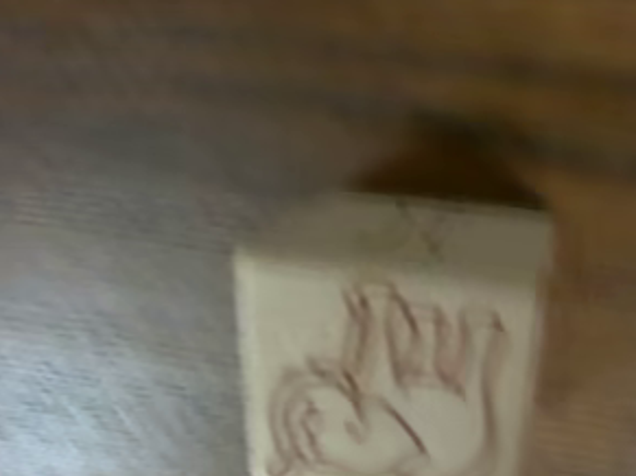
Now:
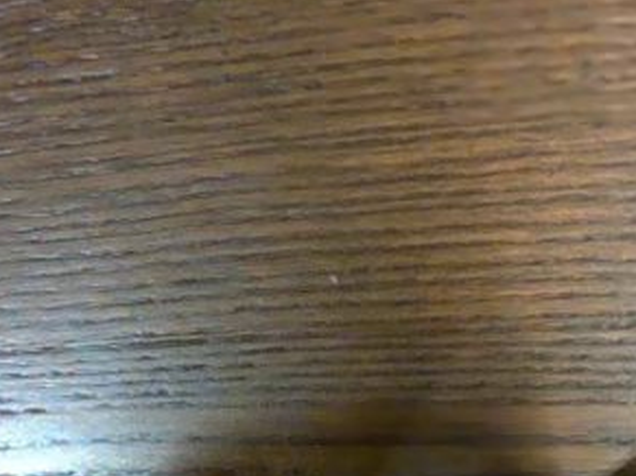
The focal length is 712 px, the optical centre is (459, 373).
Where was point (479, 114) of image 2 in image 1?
out of view
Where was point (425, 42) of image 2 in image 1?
out of view
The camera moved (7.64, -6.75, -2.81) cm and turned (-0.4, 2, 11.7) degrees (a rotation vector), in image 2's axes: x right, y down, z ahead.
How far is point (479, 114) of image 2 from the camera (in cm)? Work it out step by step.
In image 1: out of view, so can't triangulate
Depth by eye: about 8.2 cm
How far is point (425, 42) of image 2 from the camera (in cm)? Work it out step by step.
In image 1: out of view, so can't triangulate
Depth by eye: about 8.0 cm
